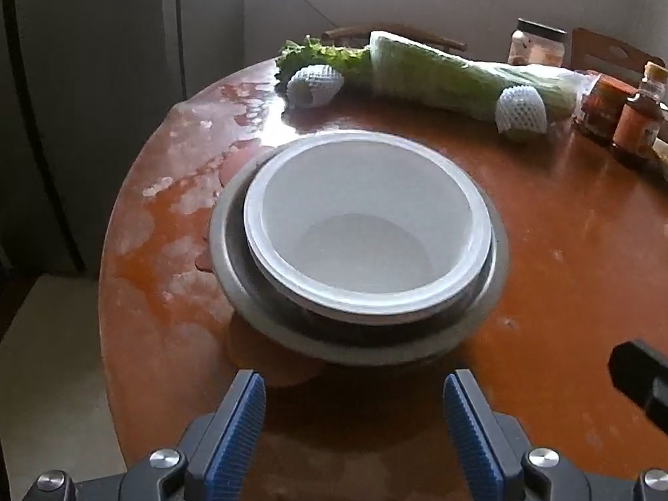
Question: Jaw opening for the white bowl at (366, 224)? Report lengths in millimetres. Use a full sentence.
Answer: Edge to edge, the white bowl at (366, 224) spans 108 mm.

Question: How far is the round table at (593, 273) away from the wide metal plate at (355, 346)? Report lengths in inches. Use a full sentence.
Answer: The distance from the round table at (593, 273) to the wide metal plate at (355, 346) is 9.0 in.

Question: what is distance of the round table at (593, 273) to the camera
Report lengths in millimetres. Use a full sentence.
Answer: Measured from the camera, the round table at (593, 273) is 283 mm away.

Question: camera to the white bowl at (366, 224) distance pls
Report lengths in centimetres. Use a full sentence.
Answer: The white bowl at (366, 224) has a depth from the camera of 22.7 cm.

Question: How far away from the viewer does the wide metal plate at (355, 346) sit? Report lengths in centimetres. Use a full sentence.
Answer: Seen from the camera, the wide metal plate at (355, 346) lies at a depth of 15.5 cm.

